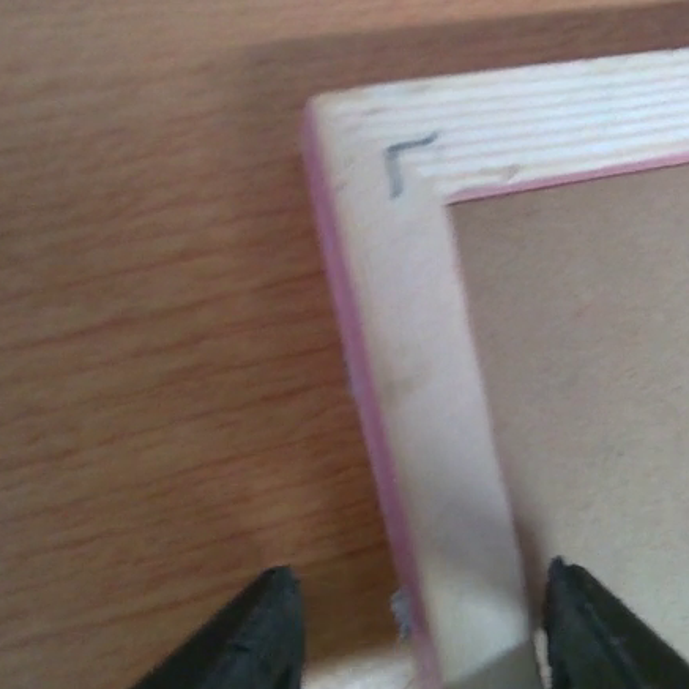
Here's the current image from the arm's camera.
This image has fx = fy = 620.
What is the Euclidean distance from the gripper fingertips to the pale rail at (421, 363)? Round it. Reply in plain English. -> The pale rail at (421, 363) lies roughly 4 centimetres from the fingertips.
